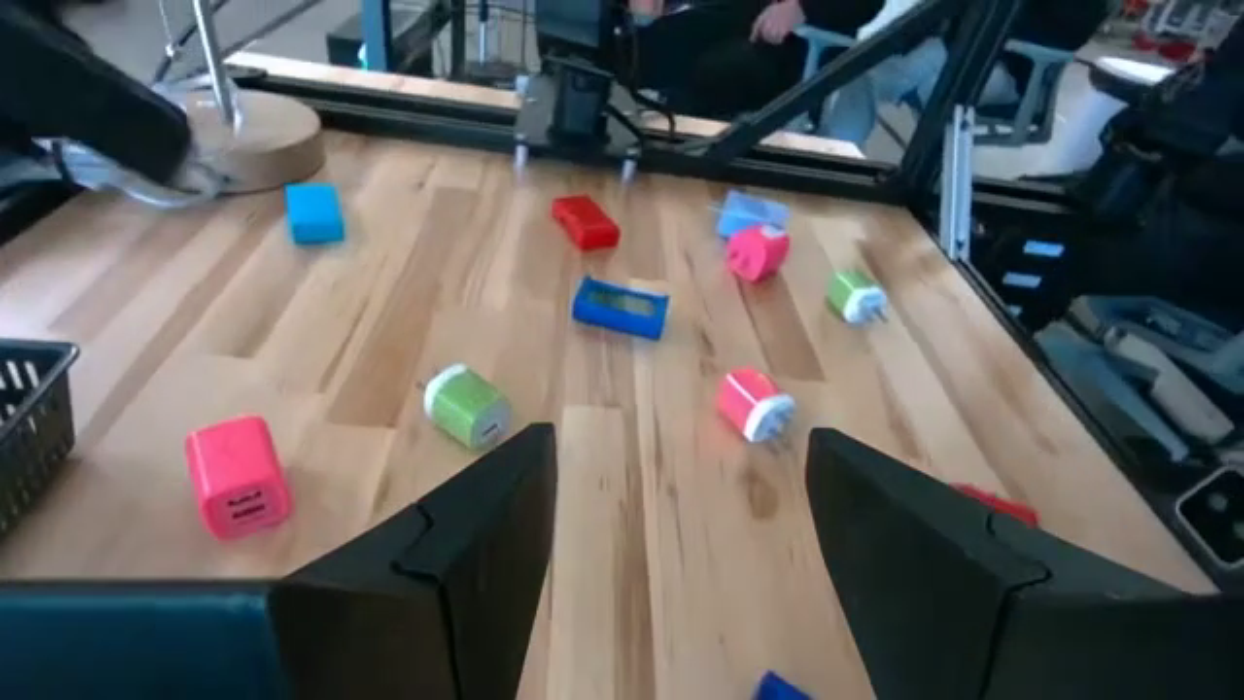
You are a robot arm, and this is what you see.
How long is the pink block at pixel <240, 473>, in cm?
It measures roughly 5.0 centimetres.
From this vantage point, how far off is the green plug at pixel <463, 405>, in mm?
Close to 321 millimetres.
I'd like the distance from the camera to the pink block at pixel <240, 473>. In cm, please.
Around 26.2 centimetres.
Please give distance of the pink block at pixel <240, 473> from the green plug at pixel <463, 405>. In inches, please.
About 4.0 inches.
